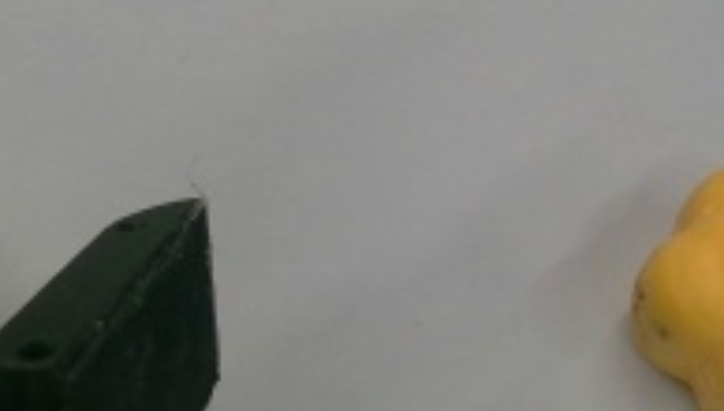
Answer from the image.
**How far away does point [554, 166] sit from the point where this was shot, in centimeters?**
22.2 centimeters

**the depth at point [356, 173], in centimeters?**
22.3 centimeters

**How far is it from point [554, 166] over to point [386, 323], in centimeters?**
6.6 centimeters

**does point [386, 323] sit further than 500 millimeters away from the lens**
no

